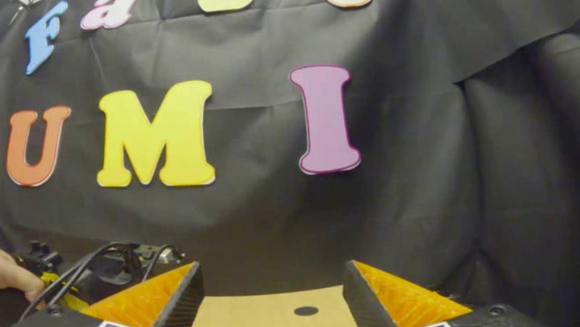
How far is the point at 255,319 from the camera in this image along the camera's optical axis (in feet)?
1.804

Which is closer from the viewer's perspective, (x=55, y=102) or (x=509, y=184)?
(x=509, y=184)

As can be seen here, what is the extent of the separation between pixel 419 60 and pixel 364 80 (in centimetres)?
17.9

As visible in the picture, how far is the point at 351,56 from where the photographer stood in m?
0.690

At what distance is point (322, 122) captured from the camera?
679 millimetres

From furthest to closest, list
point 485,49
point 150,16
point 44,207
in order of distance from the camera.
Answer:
point 150,16 > point 44,207 > point 485,49

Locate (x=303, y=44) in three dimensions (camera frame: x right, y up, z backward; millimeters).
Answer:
(41, 377, -734)

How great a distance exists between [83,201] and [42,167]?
0.725ft

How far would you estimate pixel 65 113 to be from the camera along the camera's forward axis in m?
0.693

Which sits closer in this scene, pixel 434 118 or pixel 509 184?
pixel 509 184

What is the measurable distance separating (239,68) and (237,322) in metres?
0.729

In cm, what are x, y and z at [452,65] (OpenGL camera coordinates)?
(43.6, 28.2, -62.6)

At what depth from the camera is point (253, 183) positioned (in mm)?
677

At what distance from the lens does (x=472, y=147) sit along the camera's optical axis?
24.45 inches

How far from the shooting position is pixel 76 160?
0.674m

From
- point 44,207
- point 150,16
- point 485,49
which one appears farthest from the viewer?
point 150,16

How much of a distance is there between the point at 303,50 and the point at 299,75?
10.5 cm

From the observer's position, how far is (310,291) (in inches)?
27.18

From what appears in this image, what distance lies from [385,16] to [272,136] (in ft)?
1.679

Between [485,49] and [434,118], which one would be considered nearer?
[485,49]

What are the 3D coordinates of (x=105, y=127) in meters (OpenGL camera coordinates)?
(-0.540, 0.107, -0.702)

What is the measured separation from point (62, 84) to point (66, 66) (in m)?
0.083

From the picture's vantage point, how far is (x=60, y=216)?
2.060 feet
